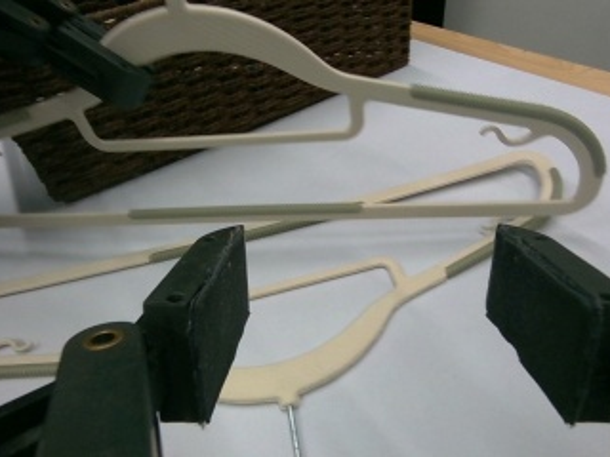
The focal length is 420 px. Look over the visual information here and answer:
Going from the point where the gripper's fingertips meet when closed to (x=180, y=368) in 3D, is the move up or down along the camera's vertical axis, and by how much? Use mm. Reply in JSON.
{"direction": "down", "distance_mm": 19}

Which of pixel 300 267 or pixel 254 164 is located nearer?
pixel 300 267

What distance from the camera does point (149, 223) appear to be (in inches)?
11.64

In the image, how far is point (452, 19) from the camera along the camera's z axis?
149.7 cm

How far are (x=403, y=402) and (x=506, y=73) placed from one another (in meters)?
0.361

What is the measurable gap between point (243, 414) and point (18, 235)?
0.795 ft

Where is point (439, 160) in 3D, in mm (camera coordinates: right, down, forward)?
(104, -52, 314)

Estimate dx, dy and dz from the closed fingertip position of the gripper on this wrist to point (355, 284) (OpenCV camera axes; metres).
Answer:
(0.013, 0.026, 0.127)

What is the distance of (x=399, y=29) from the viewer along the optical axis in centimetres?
42.1

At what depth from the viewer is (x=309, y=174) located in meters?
0.327

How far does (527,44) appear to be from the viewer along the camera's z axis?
4.431 feet

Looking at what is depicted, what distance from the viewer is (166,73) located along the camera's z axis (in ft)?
1.062

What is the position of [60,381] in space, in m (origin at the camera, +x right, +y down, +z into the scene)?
(-0.037, 0.023, 0.064)

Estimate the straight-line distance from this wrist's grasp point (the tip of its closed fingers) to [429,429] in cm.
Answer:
10.8

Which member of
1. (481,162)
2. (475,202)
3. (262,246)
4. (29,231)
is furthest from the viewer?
(29,231)

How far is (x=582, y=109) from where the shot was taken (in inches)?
13.27

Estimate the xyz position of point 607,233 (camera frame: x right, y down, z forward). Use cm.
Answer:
(18.2, 0.3, 23.6)

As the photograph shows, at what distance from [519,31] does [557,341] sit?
1.598 m

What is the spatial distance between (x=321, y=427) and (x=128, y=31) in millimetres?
201

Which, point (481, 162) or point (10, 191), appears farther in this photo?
point (10, 191)

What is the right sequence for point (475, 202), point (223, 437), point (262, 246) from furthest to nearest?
1. point (262, 246)
2. point (475, 202)
3. point (223, 437)

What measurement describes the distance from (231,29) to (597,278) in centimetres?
18.6

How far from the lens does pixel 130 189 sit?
34.7 cm

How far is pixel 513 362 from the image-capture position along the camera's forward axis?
0.189 meters

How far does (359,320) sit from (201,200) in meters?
0.165

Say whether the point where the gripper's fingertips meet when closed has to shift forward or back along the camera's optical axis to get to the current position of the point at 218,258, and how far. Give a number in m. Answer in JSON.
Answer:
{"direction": "back", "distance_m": 0.019}

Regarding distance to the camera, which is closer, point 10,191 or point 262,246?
point 262,246
